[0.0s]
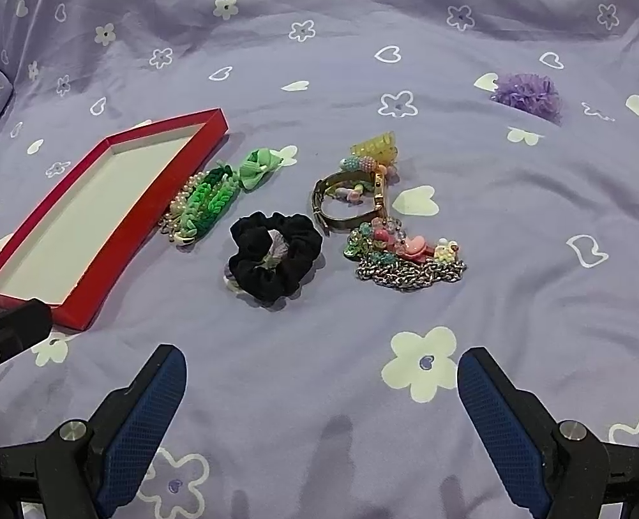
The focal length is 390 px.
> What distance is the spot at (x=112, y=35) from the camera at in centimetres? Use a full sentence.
The spot at (x=112, y=35) has a depth from the camera of 54.8 cm.
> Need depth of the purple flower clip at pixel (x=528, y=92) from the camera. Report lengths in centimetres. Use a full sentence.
The z-distance from the camera to the purple flower clip at pixel (x=528, y=92) is 34.4 cm.
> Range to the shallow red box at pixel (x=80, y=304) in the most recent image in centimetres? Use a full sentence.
The shallow red box at pixel (x=80, y=304) in the most recent image is at a depth of 24.6 cm.
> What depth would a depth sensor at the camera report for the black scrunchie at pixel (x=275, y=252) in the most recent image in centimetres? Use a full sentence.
The black scrunchie at pixel (x=275, y=252) in the most recent image sits 25.4 cm from the camera.
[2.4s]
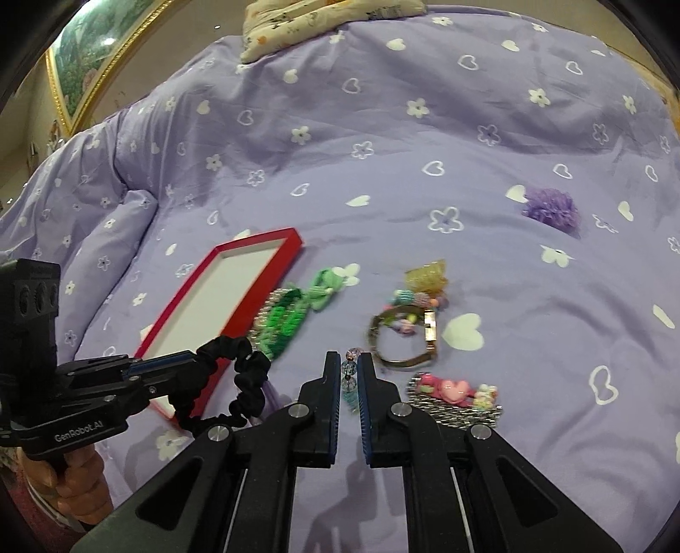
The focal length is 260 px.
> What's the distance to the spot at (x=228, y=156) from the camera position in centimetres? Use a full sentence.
The spot at (x=228, y=156) sits 51.4 cm from the camera.
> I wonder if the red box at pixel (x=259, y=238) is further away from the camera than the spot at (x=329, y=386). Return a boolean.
true
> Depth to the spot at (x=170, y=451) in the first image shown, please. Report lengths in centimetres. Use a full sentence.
The distance between the lens and the spot at (x=170, y=451) in the first image shown is 17.3 cm.
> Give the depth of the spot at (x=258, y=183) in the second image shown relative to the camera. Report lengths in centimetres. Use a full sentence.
The image puts the spot at (x=258, y=183) in the second image shown at a depth of 51.4 cm.
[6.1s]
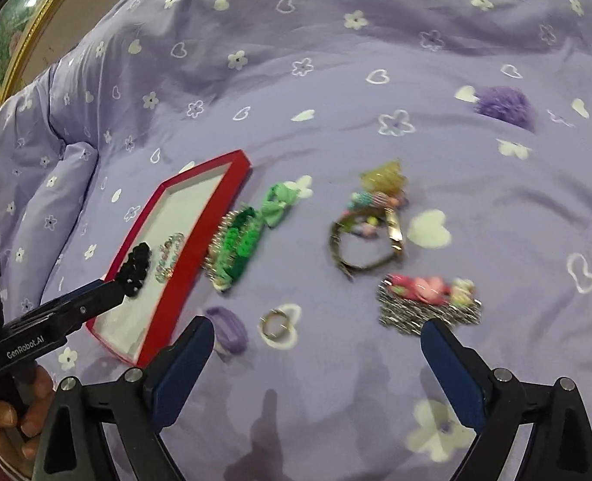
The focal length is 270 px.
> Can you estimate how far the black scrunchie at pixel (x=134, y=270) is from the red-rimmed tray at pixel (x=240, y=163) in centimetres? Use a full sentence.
The distance separating the red-rimmed tray at pixel (x=240, y=163) and the black scrunchie at pixel (x=134, y=270) is roughly 21.6 cm.
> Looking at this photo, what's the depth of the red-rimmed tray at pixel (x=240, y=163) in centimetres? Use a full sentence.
The distance from the camera to the red-rimmed tray at pixel (x=240, y=163) is 33.1 cm.
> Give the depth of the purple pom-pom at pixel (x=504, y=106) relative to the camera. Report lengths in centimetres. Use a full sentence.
The distance from the camera to the purple pom-pom at pixel (x=504, y=106) comes out to 20.5 cm.
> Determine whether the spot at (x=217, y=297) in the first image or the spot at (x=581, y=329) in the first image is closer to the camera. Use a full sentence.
From the camera's viewpoint, the closer of the spot at (x=217, y=297) in the first image and the spot at (x=581, y=329) in the first image is the spot at (x=581, y=329) in the first image.
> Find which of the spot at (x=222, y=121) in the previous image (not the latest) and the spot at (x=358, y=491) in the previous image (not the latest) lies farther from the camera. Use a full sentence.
When the spot at (x=222, y=121) in the previous image (not the latest) and the spot at (x=358, y=491) in the previous image (not the latest) are compared by camera distance, the farther is the spot at (x=222, y=121) in the previous image (not the latest).
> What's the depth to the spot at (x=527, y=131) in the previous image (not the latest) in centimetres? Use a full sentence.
Relative to the camera, the spot at (x=527, y=131) in the previous image (not the latest) sits at a depth of 30.7 cm.
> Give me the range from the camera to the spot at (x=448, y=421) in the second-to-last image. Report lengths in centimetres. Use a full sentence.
As far as I can tell, the spot at (x=448, y=421) in the second-to-last image is 15.5 cm from the camera.
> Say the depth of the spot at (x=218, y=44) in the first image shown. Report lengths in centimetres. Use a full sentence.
Measured from the camera, the spot at (x=218, y=44) in the first image shown is 55.1 cm away.
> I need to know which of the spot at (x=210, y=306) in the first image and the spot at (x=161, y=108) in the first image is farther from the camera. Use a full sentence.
Comparing how far the spot at (x=210, y=306) in the first image and the spot at (x=161, y=108) in the first image are from the camera, the farther is the spot at (x=161, y=108) in the first image.
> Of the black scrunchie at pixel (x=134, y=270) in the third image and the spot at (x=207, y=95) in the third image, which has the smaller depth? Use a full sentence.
Of the black scrunchie at pixel (x=134, y=270) in the third image and the spot at (x=207, y=95) in the third image, the camera is closer to the black scrunchie at pixel (x=134, y=270) in the third image.
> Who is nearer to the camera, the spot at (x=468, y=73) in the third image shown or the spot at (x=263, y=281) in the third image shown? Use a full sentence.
Of the spot at (x=468, y=73) in the third image shown and the spot at (x=263, y=281) in the third image shown, the one in front from the camera's view is the spot at (x=263, y=281) in the third image shown.
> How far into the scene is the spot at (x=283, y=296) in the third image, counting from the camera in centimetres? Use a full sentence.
The spot at (x=283, y=296) in the third image is at a depth of 21.1 cm.
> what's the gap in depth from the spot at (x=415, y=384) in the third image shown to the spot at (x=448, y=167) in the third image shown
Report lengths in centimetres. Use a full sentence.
With the spot at (x=415, y=384) in the third image shown set to zero depth, the spot at (x=448, y=167) in the third image shown sits at 8.8 cm.
